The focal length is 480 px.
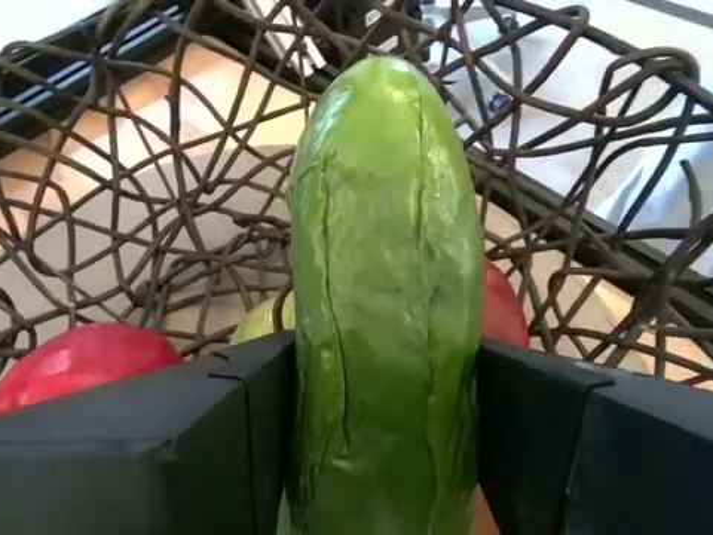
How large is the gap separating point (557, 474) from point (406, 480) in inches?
0.97

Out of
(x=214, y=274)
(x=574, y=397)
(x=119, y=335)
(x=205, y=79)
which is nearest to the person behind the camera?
(x=574, y=397)

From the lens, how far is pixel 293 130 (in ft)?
0.947

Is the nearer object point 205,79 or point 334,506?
point 334,506

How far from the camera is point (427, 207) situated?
3.06 inches

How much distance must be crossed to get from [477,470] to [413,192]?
1.98 inches

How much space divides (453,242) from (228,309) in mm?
164

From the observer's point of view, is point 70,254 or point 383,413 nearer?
point 383,413

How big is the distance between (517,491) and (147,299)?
19.3 cm

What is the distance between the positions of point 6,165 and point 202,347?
0.217 meters

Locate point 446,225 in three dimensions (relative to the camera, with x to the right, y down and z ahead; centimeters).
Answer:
(1.4, -0.7, 7.8)

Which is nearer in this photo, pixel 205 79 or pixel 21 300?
pixel 21 300

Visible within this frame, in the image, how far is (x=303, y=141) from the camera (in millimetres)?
85

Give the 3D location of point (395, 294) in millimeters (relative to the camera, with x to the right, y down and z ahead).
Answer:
(6, 4, 76)

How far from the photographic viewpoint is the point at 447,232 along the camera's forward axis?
0.078 m

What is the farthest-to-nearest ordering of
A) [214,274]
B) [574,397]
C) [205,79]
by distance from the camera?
[205,79]
[214,274]
[574,397]

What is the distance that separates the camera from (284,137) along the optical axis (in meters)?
0.286

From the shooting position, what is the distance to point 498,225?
244 millimetres

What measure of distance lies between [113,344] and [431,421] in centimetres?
11.8

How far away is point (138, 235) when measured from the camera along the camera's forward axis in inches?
9.59

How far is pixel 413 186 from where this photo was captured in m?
0.078

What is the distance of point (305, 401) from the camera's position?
8.1cm

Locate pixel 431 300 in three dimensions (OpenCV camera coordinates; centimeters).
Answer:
(1.2, 0.5, 7.7)
